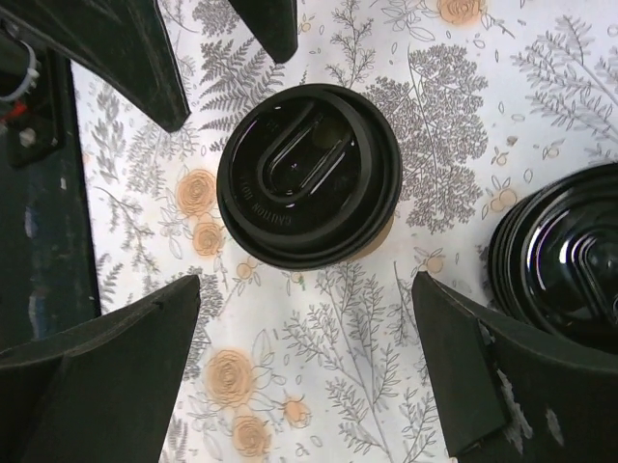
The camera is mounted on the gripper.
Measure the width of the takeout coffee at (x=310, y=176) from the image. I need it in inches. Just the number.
3.2
